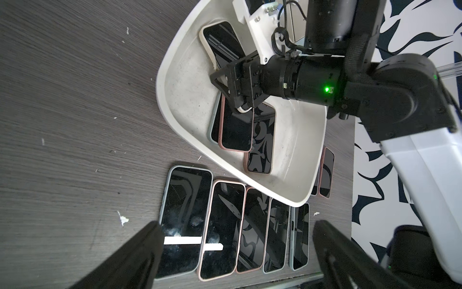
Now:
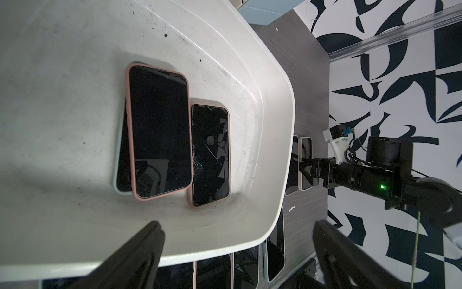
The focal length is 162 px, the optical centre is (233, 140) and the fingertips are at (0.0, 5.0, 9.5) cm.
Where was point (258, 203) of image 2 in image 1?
[292, 184]
